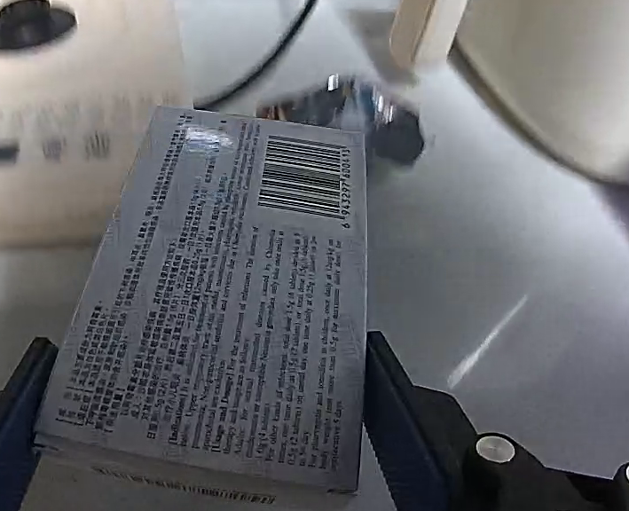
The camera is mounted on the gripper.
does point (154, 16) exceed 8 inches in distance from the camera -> yep
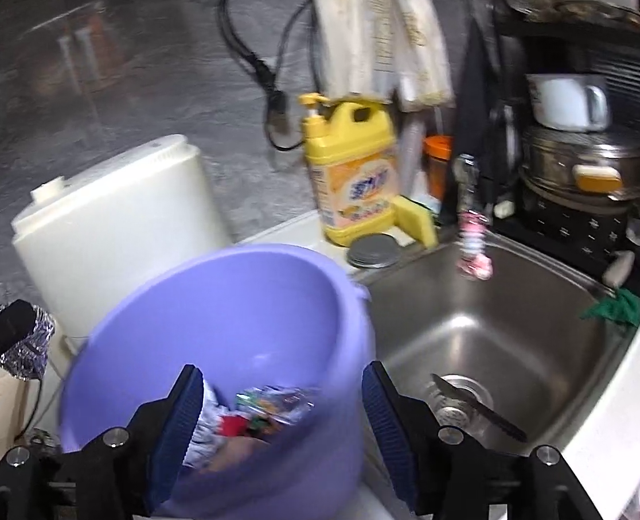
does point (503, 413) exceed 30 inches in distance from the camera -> nope
